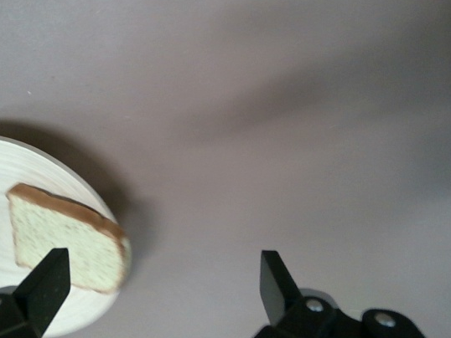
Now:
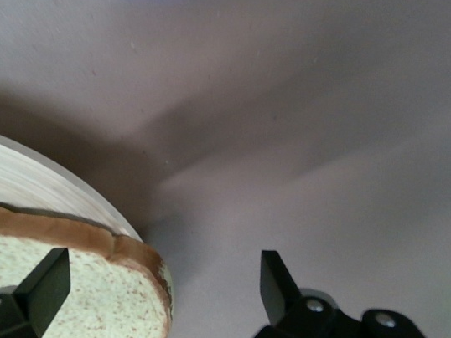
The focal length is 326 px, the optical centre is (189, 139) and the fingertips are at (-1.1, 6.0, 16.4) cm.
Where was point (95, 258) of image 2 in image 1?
[89, 227]
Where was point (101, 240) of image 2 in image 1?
[94, 218]
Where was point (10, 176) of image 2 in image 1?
[52, 177]
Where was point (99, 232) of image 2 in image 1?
[93, 214]
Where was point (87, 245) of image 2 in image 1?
[86, 220]
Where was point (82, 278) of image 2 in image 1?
[81, 237]
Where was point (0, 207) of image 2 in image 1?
[43, 192]
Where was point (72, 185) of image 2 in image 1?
[84, 187]
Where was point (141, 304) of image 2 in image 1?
[109, 257]
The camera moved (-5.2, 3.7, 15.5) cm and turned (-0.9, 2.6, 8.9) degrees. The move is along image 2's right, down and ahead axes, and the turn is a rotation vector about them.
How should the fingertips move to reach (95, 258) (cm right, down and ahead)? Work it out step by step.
Same point in image 1: (89, 227)
Lens distortion: small, but the point shifts too little to triangulate reliably
Estimated depth ≈ 17.6 cm
Right of the camera = (x - centre x) * depth / focal length = (95 - 189) * 17.6 / 326 = -5.1 cm
Down from the camera = (y - centre y) * depth / focal length = (258 - 139) * 17.6 / 326 = 6.4 cm
Offset = (right, down, depth) - fingertips = (-5.1, 6.4, 17.6) - (-1.1, 6.0, 16.4) = (-4.0, 0.4, 1.2) cm
Between the fingers? maybe
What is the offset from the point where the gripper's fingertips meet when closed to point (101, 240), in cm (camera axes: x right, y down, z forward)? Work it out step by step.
Same point in image 1: (94, 218)
Lens distortion: small, but the point shifts too little to triangulate reliably
Estimated depth ≈ 18.1 cm
Right of the camera = (x - centre x) * depth / focal length = (101 - 189) * 18.1 / 326 = -4.9 cm
Down from the camera = (y - centre y) * depth / focal length = (240 - 139) * 18.1 / 326 = 5.6 cm
Offset = (right, down, depth) - fingertips = (-4.9, 5.6, 18.1) - (-1.1, 6.0, 16.4) = (-3.8, -0.4, 1.7) cm
Between the fingers? no
